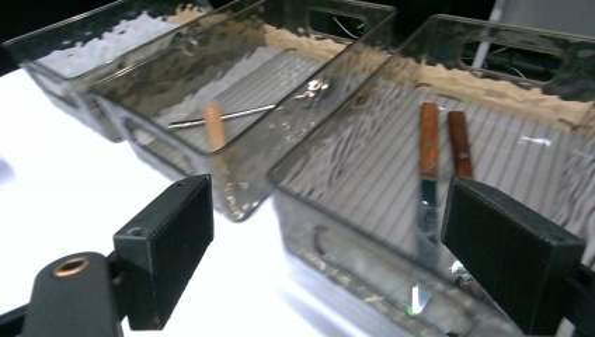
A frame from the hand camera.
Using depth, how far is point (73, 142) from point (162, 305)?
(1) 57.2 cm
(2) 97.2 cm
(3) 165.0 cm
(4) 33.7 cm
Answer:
4
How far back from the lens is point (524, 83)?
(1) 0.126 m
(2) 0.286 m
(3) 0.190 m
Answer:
2
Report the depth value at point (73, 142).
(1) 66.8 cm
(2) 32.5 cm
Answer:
2
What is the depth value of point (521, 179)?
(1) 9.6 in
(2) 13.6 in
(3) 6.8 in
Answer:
1
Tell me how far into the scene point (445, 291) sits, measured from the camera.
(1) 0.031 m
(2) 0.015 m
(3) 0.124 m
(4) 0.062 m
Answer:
3
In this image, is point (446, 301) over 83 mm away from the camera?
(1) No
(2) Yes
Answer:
2
